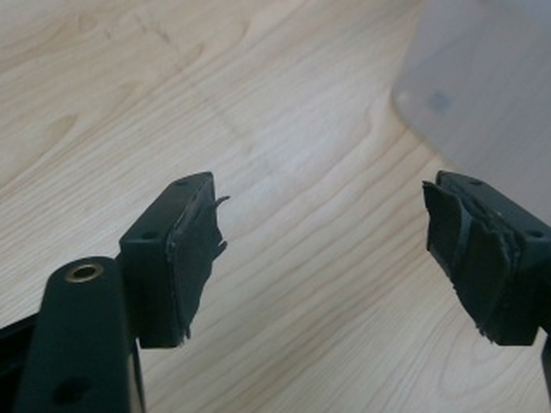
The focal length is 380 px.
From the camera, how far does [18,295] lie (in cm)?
17.0

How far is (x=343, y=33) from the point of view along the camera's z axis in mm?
237

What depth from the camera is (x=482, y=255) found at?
0.260ft

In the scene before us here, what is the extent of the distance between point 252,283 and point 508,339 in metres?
0.12

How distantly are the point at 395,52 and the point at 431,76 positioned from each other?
0.07 m

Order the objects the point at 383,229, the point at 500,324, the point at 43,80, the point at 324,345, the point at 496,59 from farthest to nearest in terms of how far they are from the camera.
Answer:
the point at 43,80, the point at 383,229, the point at 324,345, the point at 496,59, the point at 500,324

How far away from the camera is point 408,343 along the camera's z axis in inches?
6.47

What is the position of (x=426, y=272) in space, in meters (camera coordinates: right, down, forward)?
(0.073, 0.032, 0.177)

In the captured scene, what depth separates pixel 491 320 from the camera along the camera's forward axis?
0.08 m

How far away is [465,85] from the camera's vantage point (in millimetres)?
161

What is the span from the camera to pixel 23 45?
0.23 metres

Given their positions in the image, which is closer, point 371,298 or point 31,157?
point 371,298

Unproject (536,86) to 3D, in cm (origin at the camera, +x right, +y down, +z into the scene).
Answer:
(9.8, -4.5, 13.4)

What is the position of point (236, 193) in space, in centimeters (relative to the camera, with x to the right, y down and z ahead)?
(-1.9, -0.7, 19.1)

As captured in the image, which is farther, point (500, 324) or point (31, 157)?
point (31, 157)

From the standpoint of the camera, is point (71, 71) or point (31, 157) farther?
point (71, 71)

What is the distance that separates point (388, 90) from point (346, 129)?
40 mm

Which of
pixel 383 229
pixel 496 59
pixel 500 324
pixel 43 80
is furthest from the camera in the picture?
pixel 43 80

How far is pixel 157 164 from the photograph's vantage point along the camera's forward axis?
197 millimetres

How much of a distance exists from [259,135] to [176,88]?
57 millimetres

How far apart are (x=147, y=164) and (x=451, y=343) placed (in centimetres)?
17.2

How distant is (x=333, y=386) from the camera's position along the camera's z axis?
0.16m

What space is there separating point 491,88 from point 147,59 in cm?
18.6
